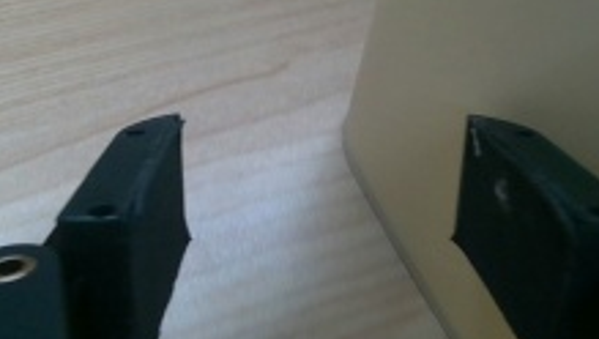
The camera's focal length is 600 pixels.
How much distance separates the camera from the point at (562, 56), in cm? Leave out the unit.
8.4
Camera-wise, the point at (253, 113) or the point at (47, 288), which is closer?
point at (47, 288)
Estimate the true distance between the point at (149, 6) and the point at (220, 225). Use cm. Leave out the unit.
8.2
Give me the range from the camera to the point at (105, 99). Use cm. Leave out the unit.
16.3
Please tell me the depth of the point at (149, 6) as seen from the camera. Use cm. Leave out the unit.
18.6
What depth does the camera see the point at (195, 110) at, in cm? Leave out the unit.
16.6
